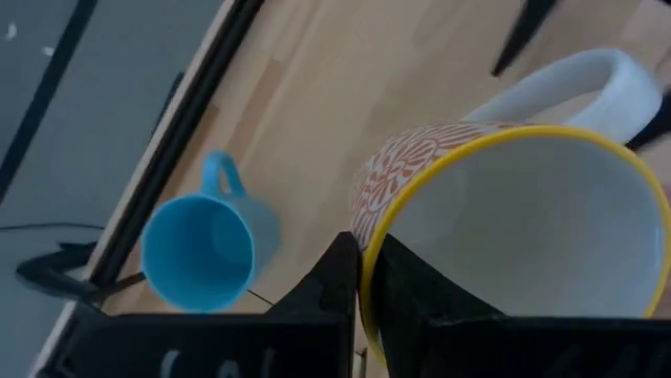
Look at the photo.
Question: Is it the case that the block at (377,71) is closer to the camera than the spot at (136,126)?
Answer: I can't see the block here.

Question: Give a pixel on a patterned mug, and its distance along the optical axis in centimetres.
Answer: (493,210), 13.9 centimetres

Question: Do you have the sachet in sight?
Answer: No.

